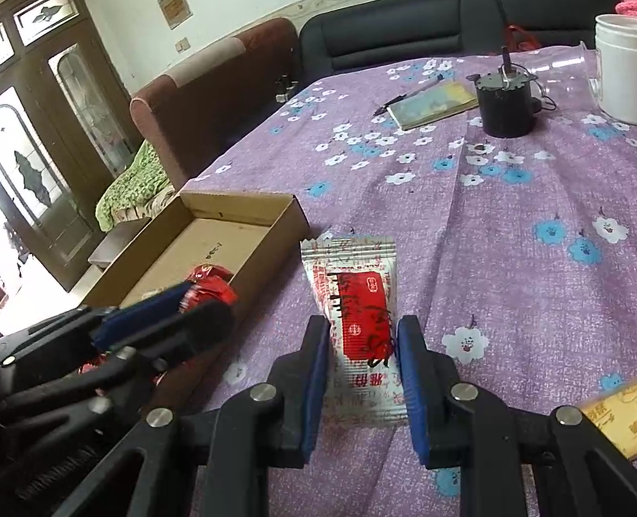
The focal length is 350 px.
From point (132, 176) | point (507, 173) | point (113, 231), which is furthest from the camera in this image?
point (132, 176)

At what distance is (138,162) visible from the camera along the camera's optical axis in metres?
2.41

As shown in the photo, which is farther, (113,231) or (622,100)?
(113,231)

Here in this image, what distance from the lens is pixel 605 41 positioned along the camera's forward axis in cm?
19.5

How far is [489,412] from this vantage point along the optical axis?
0.221ft

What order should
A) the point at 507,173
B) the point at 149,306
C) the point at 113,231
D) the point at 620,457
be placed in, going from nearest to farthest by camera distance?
the point at 620,457
the point at 149,306
the point at 507,173
the point at 113,231

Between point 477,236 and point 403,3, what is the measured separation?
4.620 ft

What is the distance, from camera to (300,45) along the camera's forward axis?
4.871ft

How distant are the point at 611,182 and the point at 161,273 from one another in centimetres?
44.1

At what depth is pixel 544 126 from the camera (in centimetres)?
27.7

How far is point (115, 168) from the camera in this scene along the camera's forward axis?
2854 millimetres

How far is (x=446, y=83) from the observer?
0.43 metres

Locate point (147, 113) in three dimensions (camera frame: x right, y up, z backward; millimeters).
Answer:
(-702, 556, -1176)

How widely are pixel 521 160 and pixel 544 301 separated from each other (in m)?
0.15

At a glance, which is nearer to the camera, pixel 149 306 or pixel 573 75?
pixel 149 306

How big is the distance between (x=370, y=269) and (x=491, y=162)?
0.693ft

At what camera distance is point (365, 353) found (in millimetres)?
111

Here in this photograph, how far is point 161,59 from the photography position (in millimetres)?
2344

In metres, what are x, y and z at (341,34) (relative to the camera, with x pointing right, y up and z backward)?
(0.075, 1.016, -1.335)

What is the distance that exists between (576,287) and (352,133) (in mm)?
343

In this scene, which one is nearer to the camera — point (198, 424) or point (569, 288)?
point (198, 424)

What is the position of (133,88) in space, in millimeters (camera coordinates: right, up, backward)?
(-1859, 1587, -2727)

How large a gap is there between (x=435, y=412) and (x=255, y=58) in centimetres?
174.9
